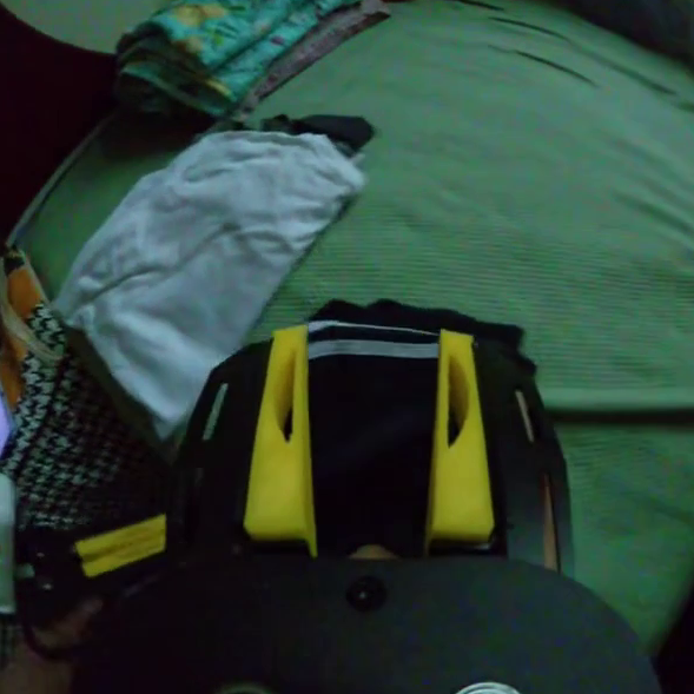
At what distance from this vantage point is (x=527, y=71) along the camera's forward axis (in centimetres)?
45.1

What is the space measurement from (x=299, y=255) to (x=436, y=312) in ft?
0.54

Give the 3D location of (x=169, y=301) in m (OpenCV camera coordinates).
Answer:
(-0.225, -0.057, 0.382)

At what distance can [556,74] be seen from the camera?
1.440 feet

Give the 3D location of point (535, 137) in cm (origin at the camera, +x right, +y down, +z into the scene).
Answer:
(27.6, -31.7, 38.3)

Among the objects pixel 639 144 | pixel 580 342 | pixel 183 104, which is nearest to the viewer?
pixel 580 342

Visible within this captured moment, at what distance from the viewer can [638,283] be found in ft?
0.96

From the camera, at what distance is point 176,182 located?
401 mm

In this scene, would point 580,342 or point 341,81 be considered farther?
point 341,81

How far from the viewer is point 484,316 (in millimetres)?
315

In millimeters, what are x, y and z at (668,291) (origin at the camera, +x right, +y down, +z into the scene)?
(394, -69, 279)

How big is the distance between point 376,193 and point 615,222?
1.043 feet

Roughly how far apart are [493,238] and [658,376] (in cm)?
25.0

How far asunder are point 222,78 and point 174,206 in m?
0.29

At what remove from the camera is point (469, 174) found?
375 mm

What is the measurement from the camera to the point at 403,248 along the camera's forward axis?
35.6cm

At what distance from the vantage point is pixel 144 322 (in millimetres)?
380

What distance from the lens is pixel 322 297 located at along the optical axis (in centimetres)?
35.8

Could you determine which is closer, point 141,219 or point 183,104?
point 141,219

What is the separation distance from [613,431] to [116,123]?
1122 millimetres

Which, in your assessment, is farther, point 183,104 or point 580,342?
point 183,104

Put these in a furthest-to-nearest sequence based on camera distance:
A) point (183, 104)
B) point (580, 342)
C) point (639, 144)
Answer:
point (183, 104), point (639, 144), point (580, 342)

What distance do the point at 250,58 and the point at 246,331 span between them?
0.52 meters
